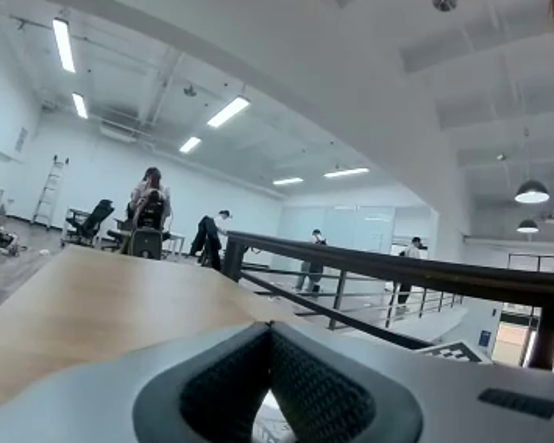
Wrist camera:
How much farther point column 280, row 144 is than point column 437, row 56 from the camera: 11.8 ft.
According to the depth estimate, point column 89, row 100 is 14.5 ft from the camera.
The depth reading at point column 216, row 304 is 2.5 ft.
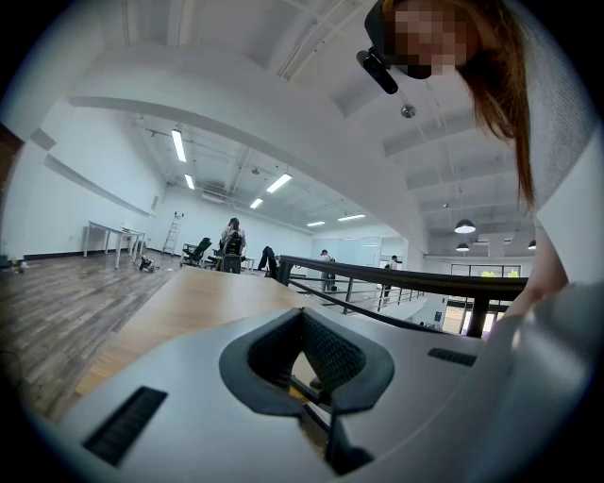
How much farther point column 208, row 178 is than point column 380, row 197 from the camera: 6.8 ft.
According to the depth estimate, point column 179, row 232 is 16.0 ft from the camera.
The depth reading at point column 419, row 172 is 10.8 ft.
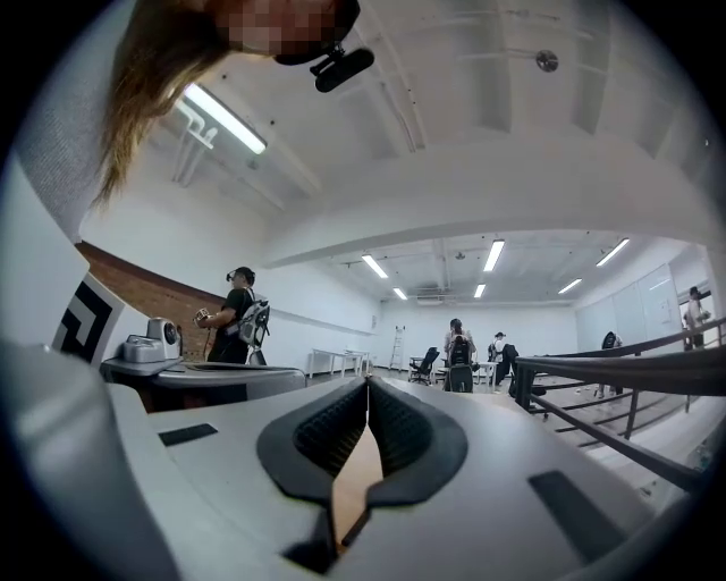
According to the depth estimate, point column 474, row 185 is 5.1 ft from the camera.
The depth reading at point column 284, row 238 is 9.3 ft.
